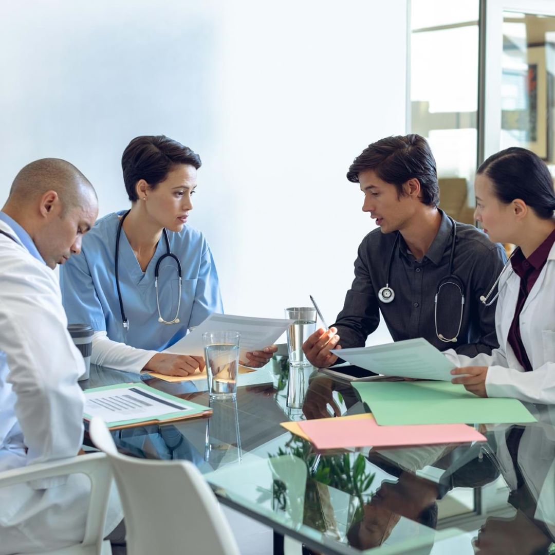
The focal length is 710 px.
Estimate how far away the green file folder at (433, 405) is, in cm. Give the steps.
Opposite edges: (364, 403), (521, 403)
Actual size ≈ 31.6 cm
Size in pixels = 521 − 364 = 157 px
Depth = focal length × actual size ÷ size in pixels = 710 × 31.6 ÷ 157 = 142.9 cm
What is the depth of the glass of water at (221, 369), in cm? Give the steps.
Opposite edges: (221, 331), (221, 399)
Actual size ≈ 14.7 cm
Size in pixels = 399 − 331 = 68 px
Depth = focal length × actual size ÷ size in pixels = 710 × 14.7 ÷ 68 = 153.5 cm
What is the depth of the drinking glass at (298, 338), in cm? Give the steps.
Opposite edges: (301, 306), (301, 365)
Actual size ≈ 15.1 cm
Size in pixels = 365 − 306 = 59 px
Depth = focal length × actual size ÷ size in pixels = 710 × 15.1 ÷ 59 = 181.7 cm
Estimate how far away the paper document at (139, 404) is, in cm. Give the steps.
Opposite edges: (84, 420), (203, 405)
Actual size ≈ 24.7 cm
Size in pixels = √((203 − 84)² + (420 − 405)²) = 120 px
Depth = focal length × actual size ÷ size in pixels = 710 × 24.7 ÷ 120 = 146.1 cm
